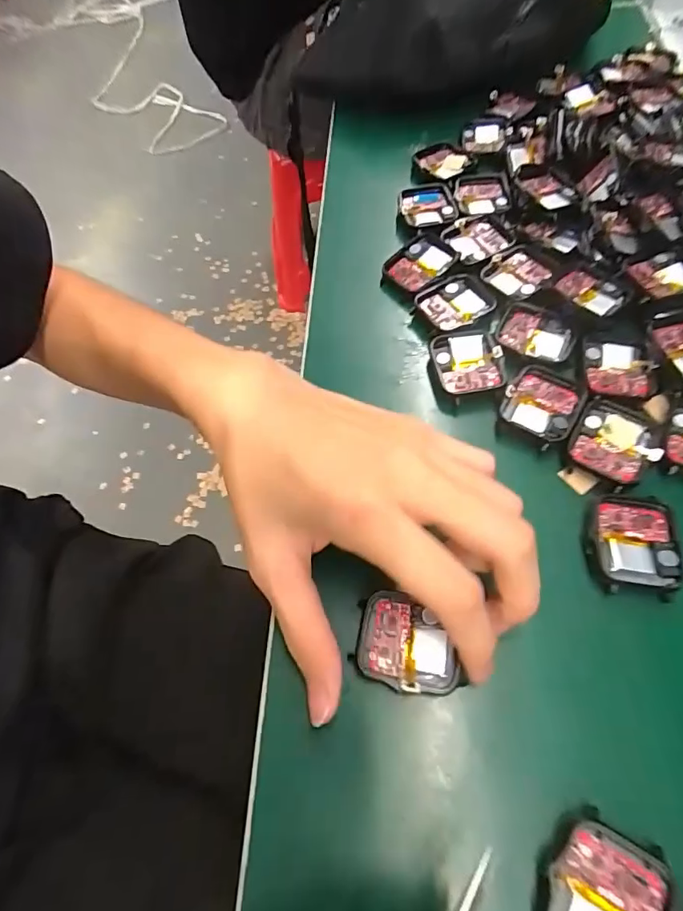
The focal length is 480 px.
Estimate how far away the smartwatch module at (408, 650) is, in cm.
20.3
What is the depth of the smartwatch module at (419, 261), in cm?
31.1
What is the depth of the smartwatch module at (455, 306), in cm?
29.4
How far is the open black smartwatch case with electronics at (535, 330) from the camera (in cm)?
27.7
